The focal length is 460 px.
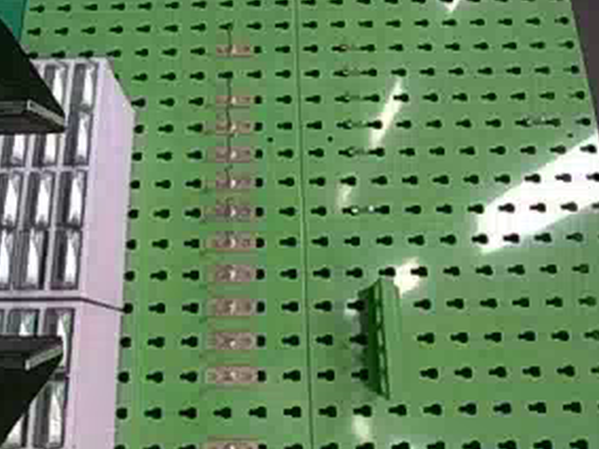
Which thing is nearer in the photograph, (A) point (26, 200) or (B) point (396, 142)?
(A) point (26, 200)

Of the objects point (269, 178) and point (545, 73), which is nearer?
point (269, 178)

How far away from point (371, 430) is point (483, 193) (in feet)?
1.329

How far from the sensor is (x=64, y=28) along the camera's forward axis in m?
0.797

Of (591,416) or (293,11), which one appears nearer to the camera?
(591,416)

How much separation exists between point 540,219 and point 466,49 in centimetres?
31.9

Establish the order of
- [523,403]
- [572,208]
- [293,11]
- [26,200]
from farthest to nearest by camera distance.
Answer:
[293,11], [572,208], [523,403], [26,200]

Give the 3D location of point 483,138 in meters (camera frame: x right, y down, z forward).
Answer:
(0.301, -0.141, 0.783)

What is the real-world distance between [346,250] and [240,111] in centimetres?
29.4

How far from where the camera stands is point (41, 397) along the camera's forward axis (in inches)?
18.86

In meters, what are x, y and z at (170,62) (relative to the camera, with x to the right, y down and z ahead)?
(-0.227, -0.284, 0.789)

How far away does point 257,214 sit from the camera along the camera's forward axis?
729 mm

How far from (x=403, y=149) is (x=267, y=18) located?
1.117 ft

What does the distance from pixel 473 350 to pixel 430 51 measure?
506 mm

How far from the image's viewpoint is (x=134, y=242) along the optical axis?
2.312 feet

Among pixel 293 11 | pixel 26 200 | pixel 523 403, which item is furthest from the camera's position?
pixel 293 11

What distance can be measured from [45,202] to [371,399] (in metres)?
0.515

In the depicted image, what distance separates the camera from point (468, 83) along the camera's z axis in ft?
2.659

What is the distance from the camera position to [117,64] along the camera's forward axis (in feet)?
2.565

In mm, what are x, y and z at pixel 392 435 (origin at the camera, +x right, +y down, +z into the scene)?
(129, 297, 647)

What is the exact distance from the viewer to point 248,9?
2.717 feet

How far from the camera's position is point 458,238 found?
73.3cm

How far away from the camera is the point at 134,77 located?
2.552 feet
